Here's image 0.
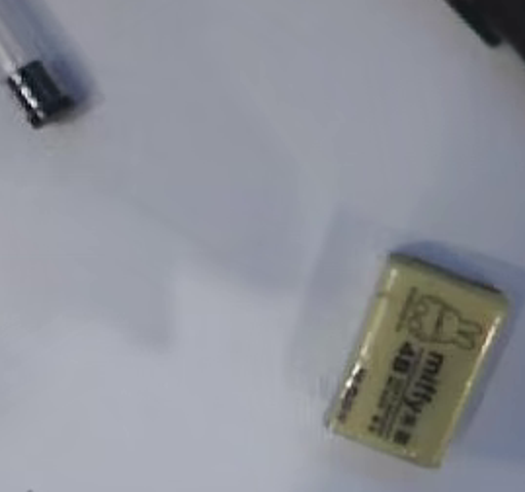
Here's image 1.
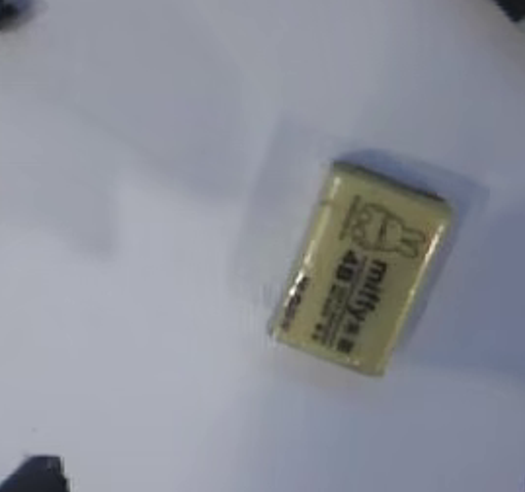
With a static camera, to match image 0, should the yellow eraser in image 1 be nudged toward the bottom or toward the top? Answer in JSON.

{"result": "toward the bottom"}

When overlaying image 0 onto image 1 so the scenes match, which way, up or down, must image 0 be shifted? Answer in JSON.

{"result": "up"}

